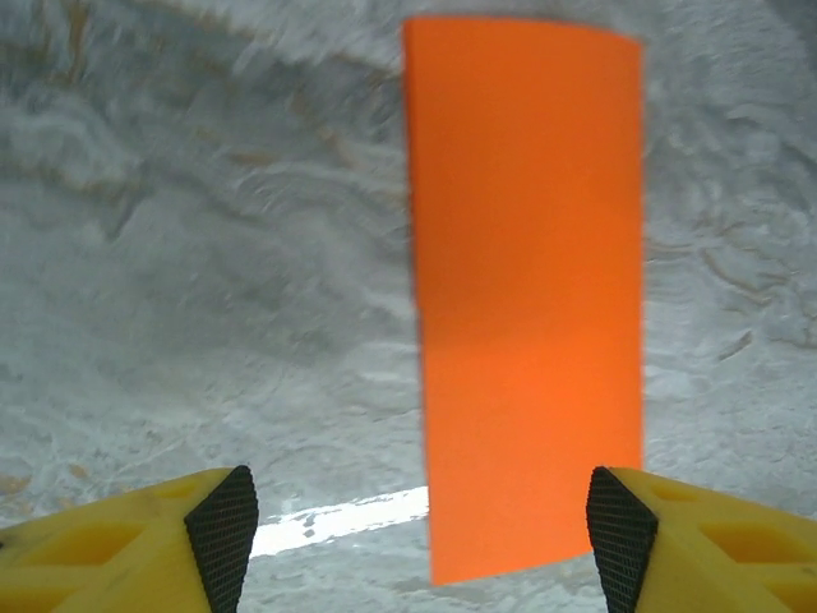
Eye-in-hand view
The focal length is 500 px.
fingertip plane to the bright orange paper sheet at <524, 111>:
0.12m
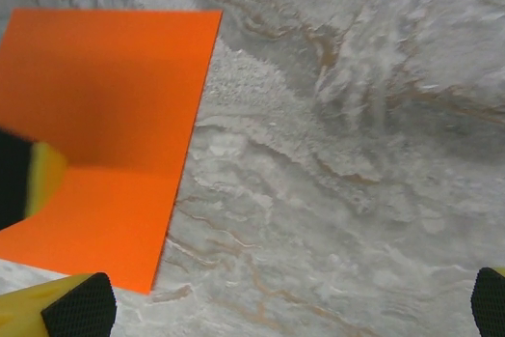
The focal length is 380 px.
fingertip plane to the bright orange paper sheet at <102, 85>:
0.19m
